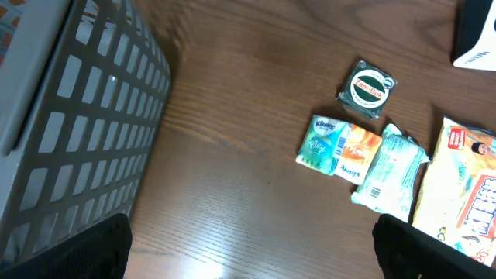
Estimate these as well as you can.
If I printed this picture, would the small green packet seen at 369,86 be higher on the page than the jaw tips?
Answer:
yes
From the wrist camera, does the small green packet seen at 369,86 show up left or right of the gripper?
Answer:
right
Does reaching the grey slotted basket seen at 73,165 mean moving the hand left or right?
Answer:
left
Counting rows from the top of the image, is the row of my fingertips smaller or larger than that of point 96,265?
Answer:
smaller
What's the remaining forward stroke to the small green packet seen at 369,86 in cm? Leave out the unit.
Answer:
28.6
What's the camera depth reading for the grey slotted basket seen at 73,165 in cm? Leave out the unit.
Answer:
18.8
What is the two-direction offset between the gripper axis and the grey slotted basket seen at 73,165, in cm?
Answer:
left by 13.3, then down by 2.8
